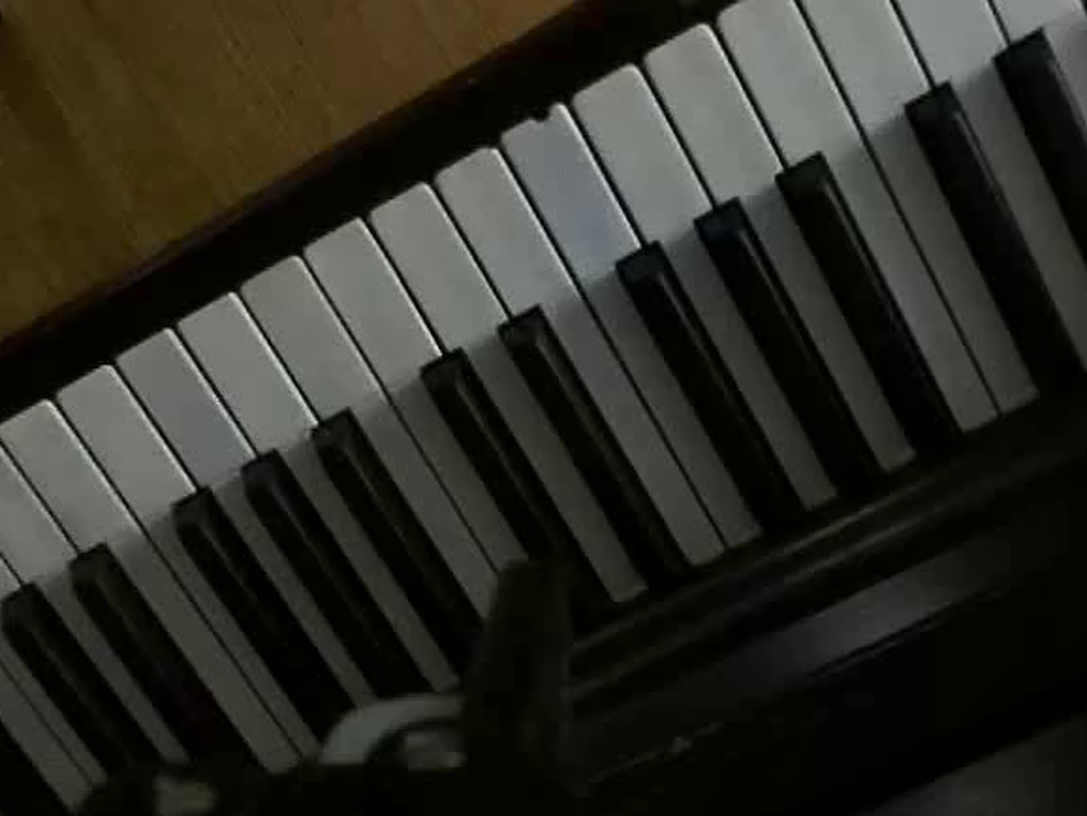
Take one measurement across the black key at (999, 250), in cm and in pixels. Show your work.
Physical size ≈ 9.5 cm
Endpoints: (925, 92), (1062, 383)
Apparent size = √((1062 - 925)² + (383 - 92)²) = 322 px
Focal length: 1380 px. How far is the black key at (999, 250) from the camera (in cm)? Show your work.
Depth = focal length × physical size / apparent size = 1380 × 9.5 / 322 = 40.7 cm
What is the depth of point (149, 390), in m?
0.431
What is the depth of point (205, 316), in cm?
42.3
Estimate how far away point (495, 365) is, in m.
0.421
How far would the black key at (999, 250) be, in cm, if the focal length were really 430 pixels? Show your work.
Depth = focal length × physical size / apparent size = 430 × 9.5 / 322 = 12.7 cm
